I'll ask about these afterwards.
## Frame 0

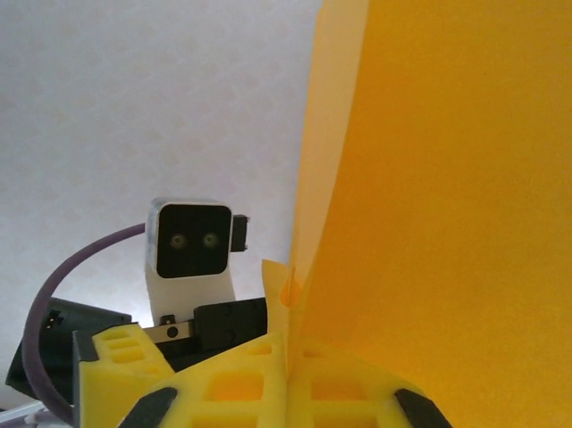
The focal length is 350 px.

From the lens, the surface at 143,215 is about 25.7 inches away.
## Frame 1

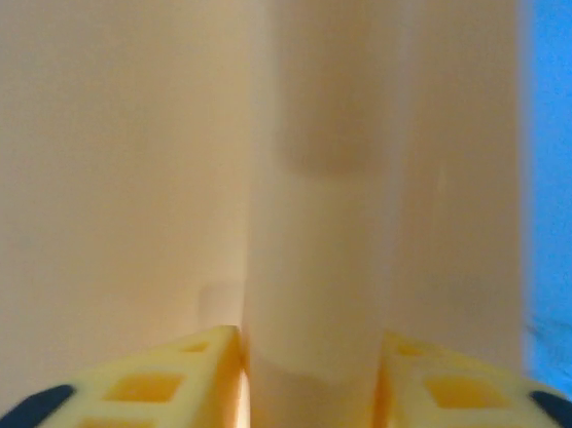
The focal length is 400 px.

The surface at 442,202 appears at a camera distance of 3.9 inches.
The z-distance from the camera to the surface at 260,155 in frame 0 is 26.7 inches.
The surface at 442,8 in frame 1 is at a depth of 3.5 inches.
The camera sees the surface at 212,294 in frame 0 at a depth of 8.1 inches.
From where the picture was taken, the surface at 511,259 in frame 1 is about 4.1 inches away.
